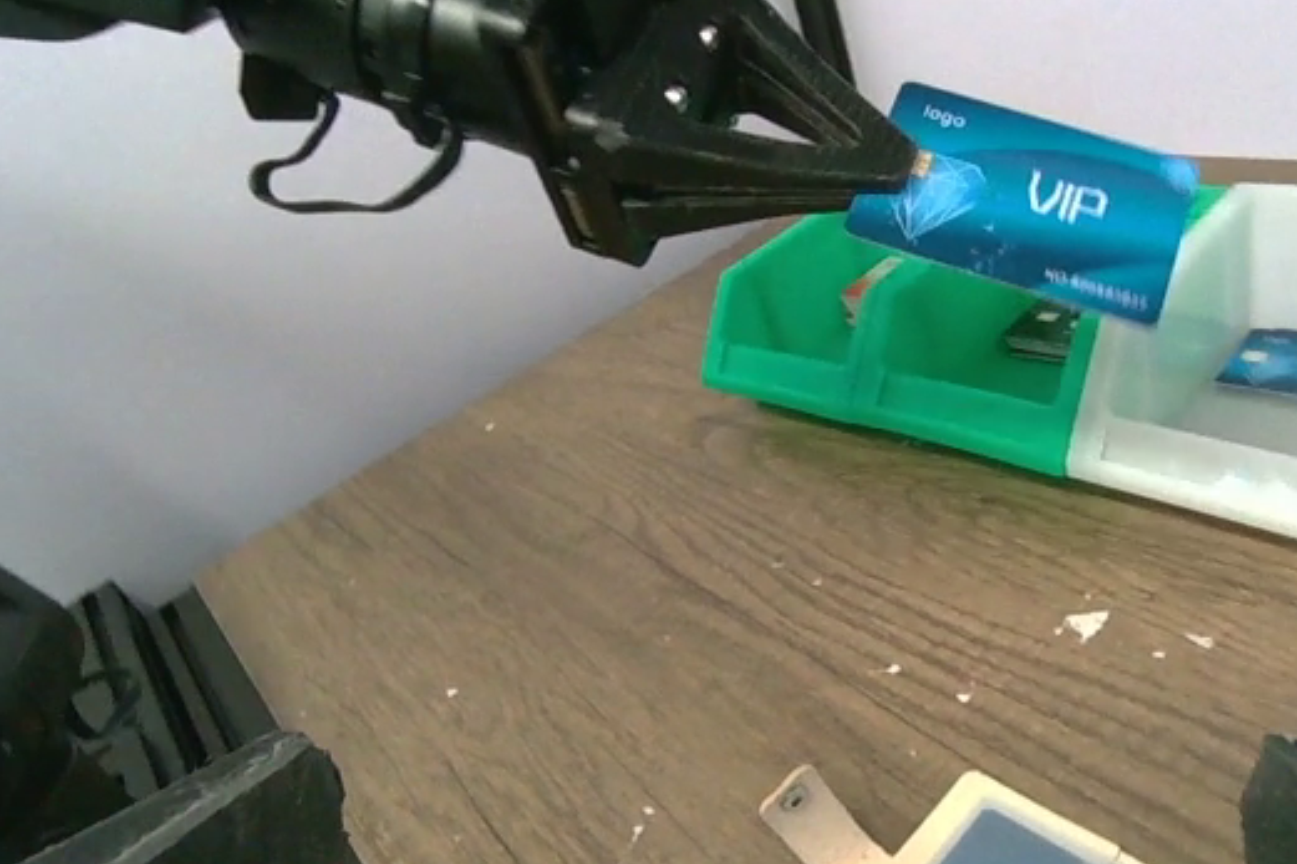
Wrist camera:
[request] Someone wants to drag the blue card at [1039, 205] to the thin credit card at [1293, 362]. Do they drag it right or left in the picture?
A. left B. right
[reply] B
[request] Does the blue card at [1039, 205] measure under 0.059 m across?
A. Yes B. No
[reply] A
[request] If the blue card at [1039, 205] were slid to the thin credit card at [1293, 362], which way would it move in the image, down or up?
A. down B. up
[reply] A
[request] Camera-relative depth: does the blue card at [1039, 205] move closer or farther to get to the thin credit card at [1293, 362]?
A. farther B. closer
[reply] A
